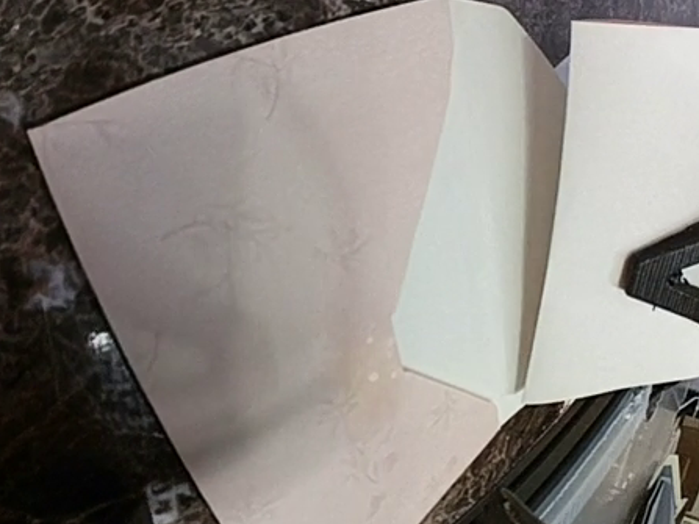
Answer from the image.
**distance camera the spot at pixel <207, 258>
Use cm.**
9.7 centimeters

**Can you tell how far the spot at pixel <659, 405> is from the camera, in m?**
0.497 meters

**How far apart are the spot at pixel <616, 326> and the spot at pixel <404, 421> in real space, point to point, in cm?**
8.7 centimeters

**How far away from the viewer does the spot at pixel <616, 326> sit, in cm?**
17.7 centimeters

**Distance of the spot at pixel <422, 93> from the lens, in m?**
0.131 meters

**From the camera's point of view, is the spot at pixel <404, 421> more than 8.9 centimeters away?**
yes

